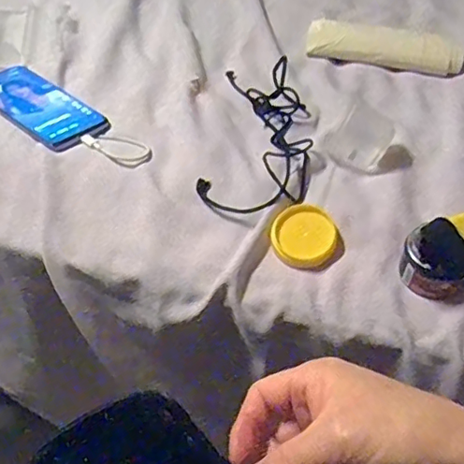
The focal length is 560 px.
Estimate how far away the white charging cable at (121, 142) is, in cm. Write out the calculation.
Edge pixels: (81, 142), (152, 158)
Physical size ~ 7.1 cm
Size in pixels = sqrt((152 - 81)**2 + (158 - 142)**2) = 73 px
Depth = focal length * physical size / size in pixels = 560 * 7.1 / 73 = 54.5 cm
